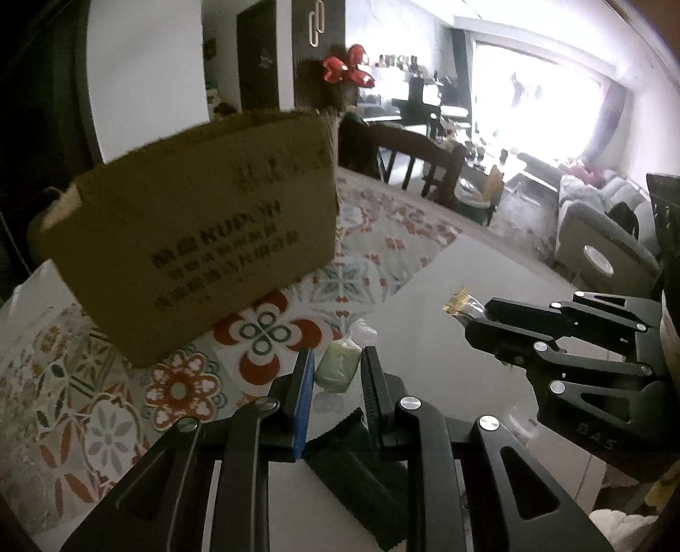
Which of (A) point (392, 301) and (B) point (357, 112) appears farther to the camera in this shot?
(B) point (357, 112)

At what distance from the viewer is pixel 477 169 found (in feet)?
5.165

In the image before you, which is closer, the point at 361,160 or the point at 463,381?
the point at 463,381

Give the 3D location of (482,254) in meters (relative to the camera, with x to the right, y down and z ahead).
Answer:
(0.187, -0.044, 0.296)

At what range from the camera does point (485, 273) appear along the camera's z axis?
27.1cm

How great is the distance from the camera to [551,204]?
2.252 meters

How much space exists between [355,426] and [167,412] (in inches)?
5.68

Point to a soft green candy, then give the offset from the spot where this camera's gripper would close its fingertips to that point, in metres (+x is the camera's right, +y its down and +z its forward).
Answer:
(338,369), offset (0.001, 0.006, -0.003)

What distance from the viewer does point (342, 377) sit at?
0.407ft

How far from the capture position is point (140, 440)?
13.4 cm

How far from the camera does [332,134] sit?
18.1 centimetres

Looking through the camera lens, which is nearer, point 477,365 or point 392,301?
point 477,365

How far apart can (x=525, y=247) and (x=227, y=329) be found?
2.017m

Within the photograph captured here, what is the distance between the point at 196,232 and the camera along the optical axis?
0.507 feet

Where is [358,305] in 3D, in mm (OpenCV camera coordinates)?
(20, 15, 237)

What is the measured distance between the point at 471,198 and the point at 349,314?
1641 millimetres

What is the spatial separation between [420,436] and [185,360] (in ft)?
0.657

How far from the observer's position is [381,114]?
8.889 ft
